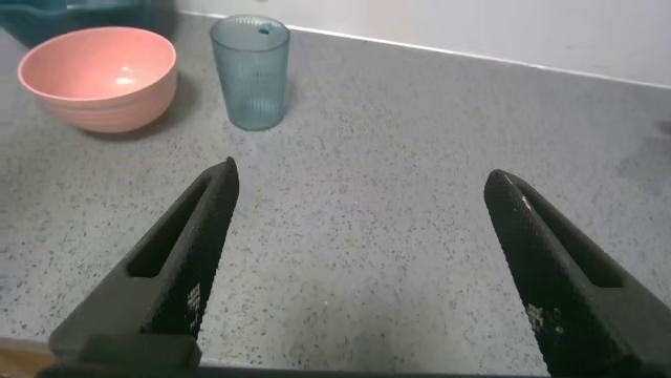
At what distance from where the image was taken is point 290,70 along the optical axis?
52.2 centimetres

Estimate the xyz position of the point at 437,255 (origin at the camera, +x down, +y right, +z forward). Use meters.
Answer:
(0.062, 0.103, 0.334)

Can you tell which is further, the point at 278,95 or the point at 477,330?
the point at 278,95

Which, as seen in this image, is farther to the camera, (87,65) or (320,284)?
(87,65)

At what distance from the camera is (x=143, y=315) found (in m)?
0.067

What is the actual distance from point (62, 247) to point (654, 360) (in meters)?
0.378

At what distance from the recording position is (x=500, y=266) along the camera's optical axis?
0.334m

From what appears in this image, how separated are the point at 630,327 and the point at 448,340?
237 mm

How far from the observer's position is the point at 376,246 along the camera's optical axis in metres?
0.333

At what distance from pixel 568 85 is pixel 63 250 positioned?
2.468 feet

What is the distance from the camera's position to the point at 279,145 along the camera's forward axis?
0.410m

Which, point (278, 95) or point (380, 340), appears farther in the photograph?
point (278, 95)

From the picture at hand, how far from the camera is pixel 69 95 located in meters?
0.385

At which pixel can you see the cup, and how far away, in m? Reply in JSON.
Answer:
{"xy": [250, 71], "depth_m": 0.355}

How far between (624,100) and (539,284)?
27.09 inches

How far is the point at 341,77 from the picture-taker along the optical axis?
524 mm

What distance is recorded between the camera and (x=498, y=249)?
0.347 m

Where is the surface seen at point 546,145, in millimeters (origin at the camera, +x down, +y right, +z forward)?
(-66, 298, 471)

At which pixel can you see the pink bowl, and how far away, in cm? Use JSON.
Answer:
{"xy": [98, 77], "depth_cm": 40.9}

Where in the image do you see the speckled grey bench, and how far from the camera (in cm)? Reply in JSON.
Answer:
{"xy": [420, 210], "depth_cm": 36.9}
